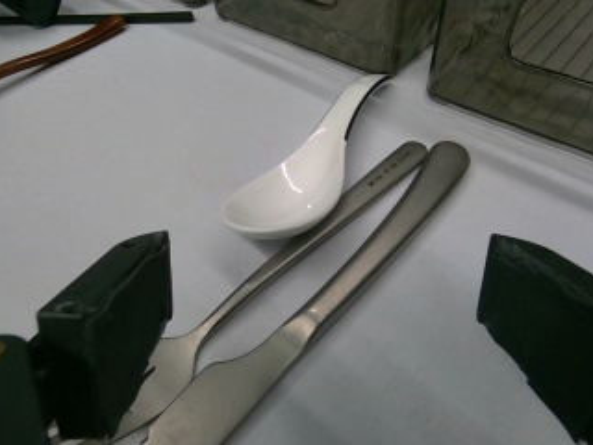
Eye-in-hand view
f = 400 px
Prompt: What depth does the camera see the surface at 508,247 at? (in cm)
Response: 8.8 cm.

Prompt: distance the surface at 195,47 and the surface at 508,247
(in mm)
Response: 242 mm.

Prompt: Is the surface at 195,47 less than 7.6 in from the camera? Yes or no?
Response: No.

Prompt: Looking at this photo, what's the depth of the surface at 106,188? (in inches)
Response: 7.3 in.

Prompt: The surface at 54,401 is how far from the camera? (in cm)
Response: 6.1 cm.

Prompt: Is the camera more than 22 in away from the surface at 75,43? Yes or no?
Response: No.

